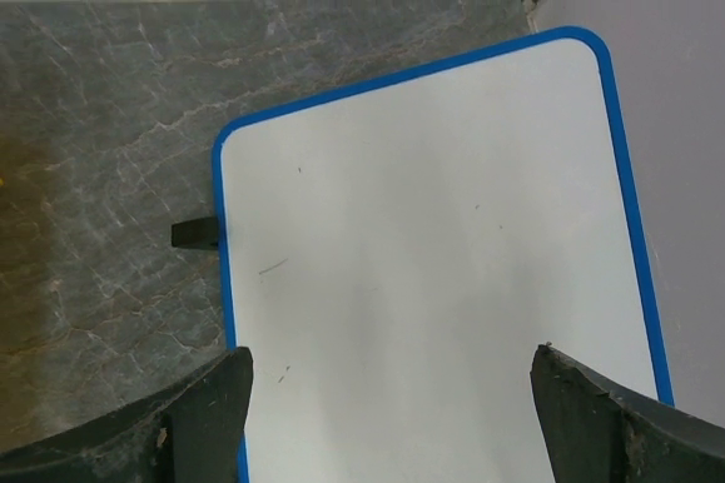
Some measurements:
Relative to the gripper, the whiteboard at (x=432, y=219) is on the right.
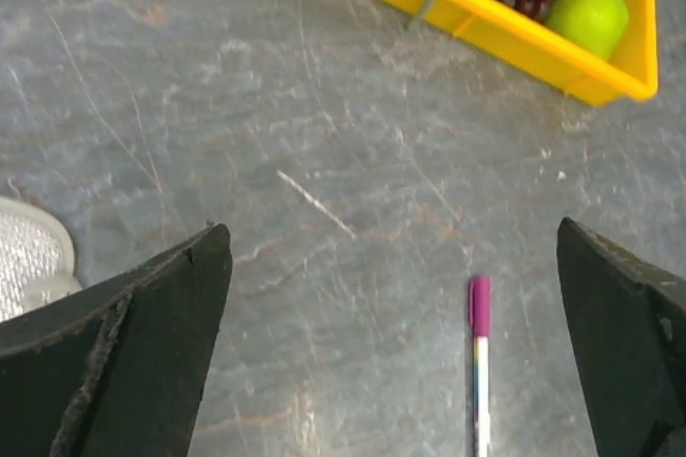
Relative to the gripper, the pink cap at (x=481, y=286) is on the right.
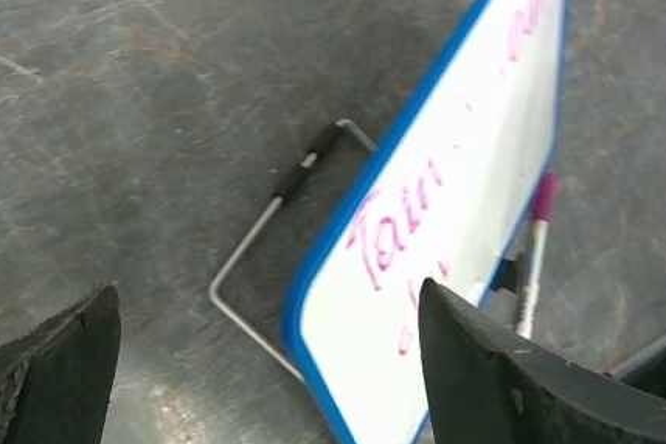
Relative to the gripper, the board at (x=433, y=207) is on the right.
